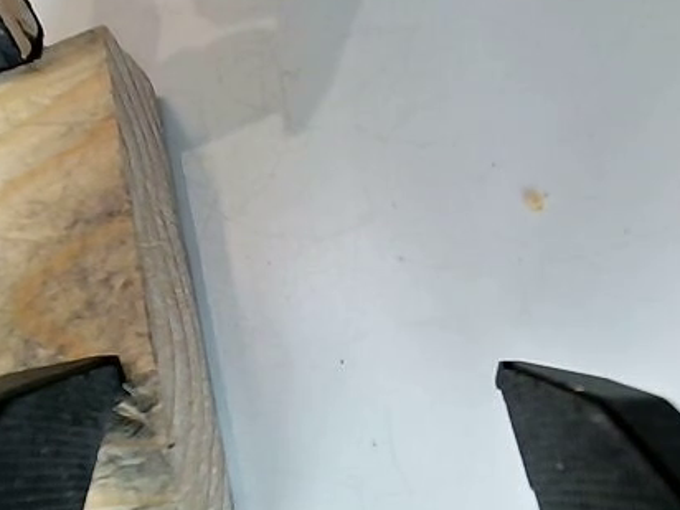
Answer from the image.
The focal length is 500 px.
Please report the distance between the lens and the spot at pixel (4, 180). (Unit: m) Format: JSON
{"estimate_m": 0.105}
does the camera sit more than 0.1 m from the spot at pixel (631, 411)
Format: JSON
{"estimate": false}
The spot at pixel (66, 344) or the spot at pixel (269, 373): which one is farther away from the camera? Format: JSON
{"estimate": "spot at pixel (269, 373)"}
